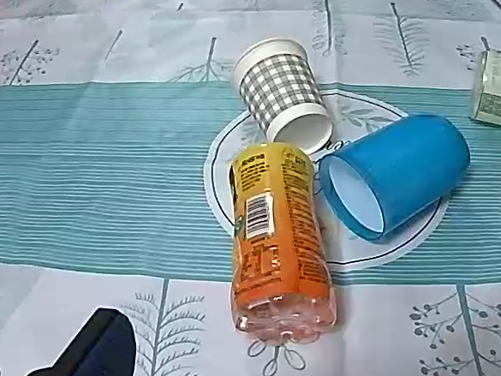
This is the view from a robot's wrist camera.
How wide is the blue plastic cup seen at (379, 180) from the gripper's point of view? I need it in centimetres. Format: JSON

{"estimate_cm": 6.5}

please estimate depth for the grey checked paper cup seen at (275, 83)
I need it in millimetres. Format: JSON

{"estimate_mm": 417}

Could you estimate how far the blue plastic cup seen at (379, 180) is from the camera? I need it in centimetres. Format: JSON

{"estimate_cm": 35.1}

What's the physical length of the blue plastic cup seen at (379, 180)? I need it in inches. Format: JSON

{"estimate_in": 4.4}

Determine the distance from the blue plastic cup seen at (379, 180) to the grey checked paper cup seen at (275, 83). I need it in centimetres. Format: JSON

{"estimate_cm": 12.7}

